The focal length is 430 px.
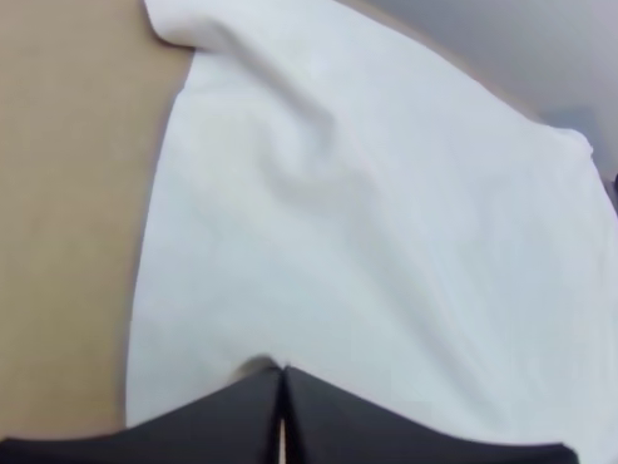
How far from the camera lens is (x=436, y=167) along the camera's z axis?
32.1cm

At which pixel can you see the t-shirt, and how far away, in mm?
(386, 258), 254 mm

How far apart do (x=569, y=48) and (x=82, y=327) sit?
0.708m

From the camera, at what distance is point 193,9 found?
238mm

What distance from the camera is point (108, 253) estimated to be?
0.170 meters

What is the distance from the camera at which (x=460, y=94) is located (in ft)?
1.299

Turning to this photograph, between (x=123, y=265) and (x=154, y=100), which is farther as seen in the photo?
(x=154, y=100)

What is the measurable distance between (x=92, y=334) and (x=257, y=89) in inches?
6.70

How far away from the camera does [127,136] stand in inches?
7.70

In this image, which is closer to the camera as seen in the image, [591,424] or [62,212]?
[62,212]

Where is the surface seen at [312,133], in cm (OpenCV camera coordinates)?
(0.3, -6.1, 26.2)

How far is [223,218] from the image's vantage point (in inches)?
8.11

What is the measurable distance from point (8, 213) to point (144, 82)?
4.05 inches

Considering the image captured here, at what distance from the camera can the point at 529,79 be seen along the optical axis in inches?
24.02

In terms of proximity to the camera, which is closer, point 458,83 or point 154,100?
point 154,100

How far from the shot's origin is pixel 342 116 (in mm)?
282

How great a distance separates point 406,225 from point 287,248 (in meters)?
0.095

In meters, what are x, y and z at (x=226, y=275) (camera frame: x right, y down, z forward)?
(-0.038, 0.020, 0.195)
